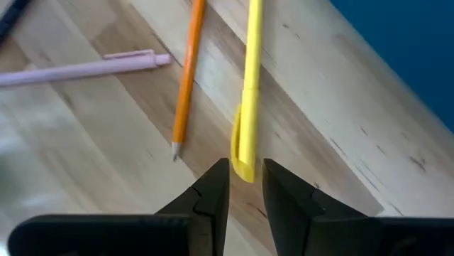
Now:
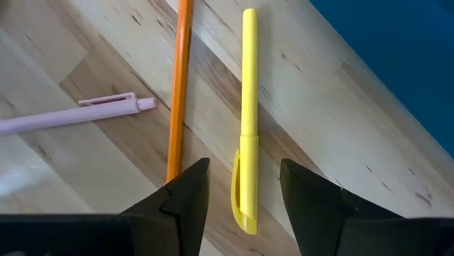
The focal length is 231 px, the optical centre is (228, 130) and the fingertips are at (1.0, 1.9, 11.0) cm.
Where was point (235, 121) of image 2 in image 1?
[239, 79]
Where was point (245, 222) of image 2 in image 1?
[243, 170]
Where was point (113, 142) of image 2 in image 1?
[129, 93]
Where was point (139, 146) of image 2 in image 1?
[152, 98]
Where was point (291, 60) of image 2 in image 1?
[293, 29]
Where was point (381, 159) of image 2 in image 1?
[374, 122]
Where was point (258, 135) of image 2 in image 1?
[259, 90]
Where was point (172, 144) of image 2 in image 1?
[182, 96]
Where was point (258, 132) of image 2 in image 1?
[259, 88]
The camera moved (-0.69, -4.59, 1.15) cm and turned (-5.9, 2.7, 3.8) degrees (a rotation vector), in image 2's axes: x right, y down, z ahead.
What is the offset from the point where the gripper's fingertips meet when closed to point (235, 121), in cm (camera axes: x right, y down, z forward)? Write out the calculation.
Same point in image 1: (239, 79)
Lens distortion: small
With the camera's turn undone = (239, 79) rotated by (5.9, -2.7, -3.8) degrees = (224, 53)
Shift in y = 53 - 121 = -68 px
Pixels from centre = 53 - 130 = -77 px
Depth = (focal length × move down - pixels from centre × move ahead) / shift = (231 × (-4.59) - (-77) × 1.15) / (-68) = (-1060.29 - (-88.55)) / (-68) = -971.74 / (-68) = 14.3 cm
Right of the camera = (x - centre x) × depth / focal length = (235 - 228) × 14.3 / 231 = 0.4 cm
Down from the camera = (y - centre y) × depth / focal length = (121 - 130) × 14.3 / 231 = -0.6 cm
From the fingertips = (right, down, depth) - fingertips = (0.4, -0.6, 14.3) - (1.0, 1.9, 11.0) = (-0.6, -2.5, 3.3) cm
Is that point where the fingertips would close? no
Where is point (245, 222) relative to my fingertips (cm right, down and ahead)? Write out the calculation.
Same point in image 1: (243, 170)
Lens distortion: small
With the camera's turn undone = (243, 170) rotated by (5.9, -2.7, -3.8) degrees = (234, 145)
Shift in y = 145 - 222 = -77 px
Pixels from centre = 145 - 130 = 15 px
Depth = (focal length × move down - pixels from centre × move ahead) / shift = (231 × (-4.59) - 15 × 1.15) / (-77) = (-1060.29 - 17.25) / (-77) = -1077.54 / (-77) = 14.0 cm
Right of the camera = (x - centre x) × depth / focal length = (245 - 228) × 14.0 / 231 = 1.0 cm
Down from the camera = (y - centre y) × depth / focal length = (222 - 130) × 14.0 / 231 = 5.6 cm
From the fingertips = (right, down, depth) - fingertips = (1.0, 5.6, 14.0) - (1.0, 1.9, 11.0) = (0.0, 3.7, 3.0) cm
Is that point where the fingertips would close? no
